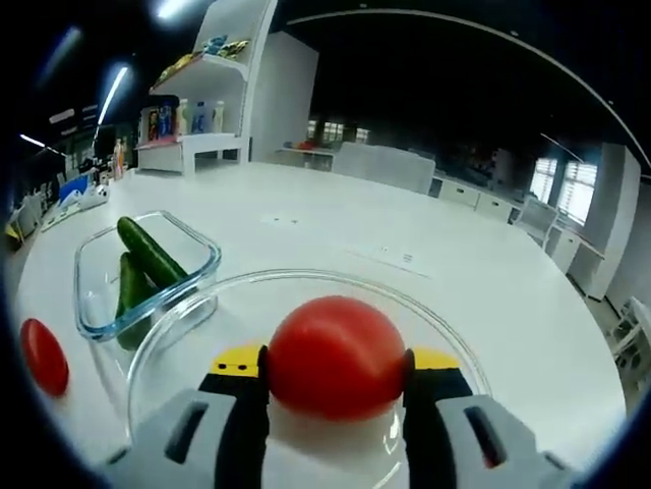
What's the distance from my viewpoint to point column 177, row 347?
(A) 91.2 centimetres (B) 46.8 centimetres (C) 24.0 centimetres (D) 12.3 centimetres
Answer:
D
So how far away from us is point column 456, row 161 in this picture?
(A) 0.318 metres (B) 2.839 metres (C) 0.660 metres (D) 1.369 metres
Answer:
B
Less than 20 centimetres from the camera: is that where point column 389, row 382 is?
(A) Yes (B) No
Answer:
A
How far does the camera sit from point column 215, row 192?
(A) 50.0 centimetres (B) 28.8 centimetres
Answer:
A
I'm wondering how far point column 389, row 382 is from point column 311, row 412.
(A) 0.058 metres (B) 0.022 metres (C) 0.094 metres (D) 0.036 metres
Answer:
D
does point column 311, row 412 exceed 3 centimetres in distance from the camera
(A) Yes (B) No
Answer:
A
